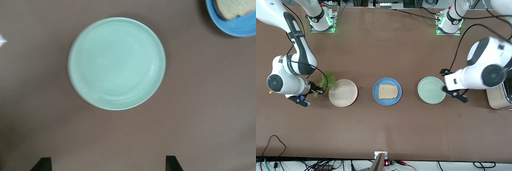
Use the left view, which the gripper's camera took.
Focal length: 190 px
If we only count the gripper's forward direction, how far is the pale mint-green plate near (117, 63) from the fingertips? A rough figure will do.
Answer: 26 cm
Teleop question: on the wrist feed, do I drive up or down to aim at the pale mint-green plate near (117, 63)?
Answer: up
